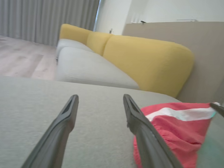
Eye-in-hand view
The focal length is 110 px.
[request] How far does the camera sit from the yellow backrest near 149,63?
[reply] 88 cm
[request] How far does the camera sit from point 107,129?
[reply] 25 cm
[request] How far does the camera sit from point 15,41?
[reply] 241 cm
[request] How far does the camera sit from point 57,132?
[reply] 6 cm
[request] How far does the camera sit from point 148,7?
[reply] 184 cm
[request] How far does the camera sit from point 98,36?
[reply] 202 cm
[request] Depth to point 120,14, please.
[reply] 205 cm
